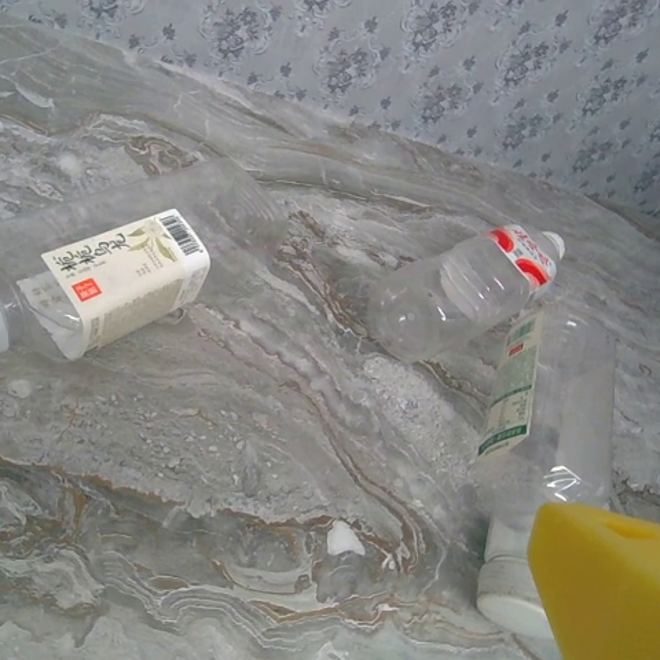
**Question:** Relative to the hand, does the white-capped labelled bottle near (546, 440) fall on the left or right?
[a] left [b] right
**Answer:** b

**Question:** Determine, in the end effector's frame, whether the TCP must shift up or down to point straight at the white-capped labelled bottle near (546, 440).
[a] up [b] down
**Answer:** b

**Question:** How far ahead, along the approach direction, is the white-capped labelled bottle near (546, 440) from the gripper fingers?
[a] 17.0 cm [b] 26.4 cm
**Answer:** a

